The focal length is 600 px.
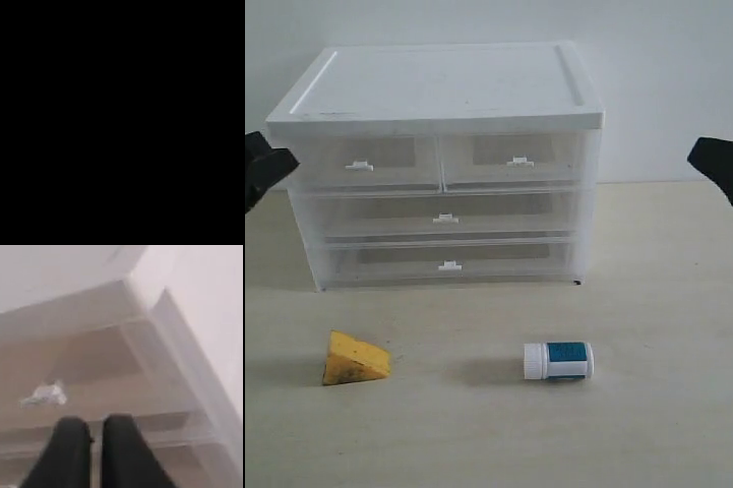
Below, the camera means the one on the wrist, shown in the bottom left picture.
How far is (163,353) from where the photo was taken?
0.275m

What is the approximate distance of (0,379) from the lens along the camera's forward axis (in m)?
0.333

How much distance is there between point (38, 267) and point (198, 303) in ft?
0.297

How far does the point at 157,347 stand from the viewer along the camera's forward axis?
0.273 meters

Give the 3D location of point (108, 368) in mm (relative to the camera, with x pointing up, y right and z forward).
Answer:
(-1, -6, 294)

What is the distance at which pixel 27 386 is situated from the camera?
0.329m

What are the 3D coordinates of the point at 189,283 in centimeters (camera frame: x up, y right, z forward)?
(4.0, 3.2, 28.4)

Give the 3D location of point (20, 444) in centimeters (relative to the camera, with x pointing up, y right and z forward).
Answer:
(-4.7, -6.2, 36.8)

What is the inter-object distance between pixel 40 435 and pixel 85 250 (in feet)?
0.383

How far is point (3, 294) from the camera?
1.020 ft

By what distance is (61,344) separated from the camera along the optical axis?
0.960 feet

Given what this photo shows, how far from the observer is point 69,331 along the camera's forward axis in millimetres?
278

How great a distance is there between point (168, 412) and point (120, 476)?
0.687 ft

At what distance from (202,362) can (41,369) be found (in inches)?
3.35

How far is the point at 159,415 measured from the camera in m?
0.307

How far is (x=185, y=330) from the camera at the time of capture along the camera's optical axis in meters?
0.276
